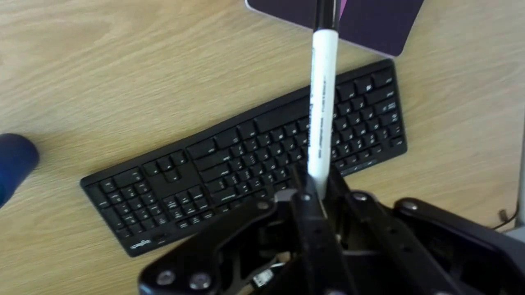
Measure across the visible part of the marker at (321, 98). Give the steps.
Physical size: about 1.1 cm
Edge pixels: (310, 98), (333, 99)
Apparent size = sqrt((333 - 310)^2 + (99 - 98)^2) = 23 px
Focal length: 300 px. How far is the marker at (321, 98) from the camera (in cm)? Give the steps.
Depth = focal length * physical size / apparent size = 300 * 1.1 / 23 = 14.3 cm
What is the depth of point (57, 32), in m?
0.33
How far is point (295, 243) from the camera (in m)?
0.11
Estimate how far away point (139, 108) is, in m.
0.37
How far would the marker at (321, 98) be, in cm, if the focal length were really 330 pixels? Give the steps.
Depth = focal length * physical size / apparent size = 330 * 1.1 / 23 = 15.8 cm
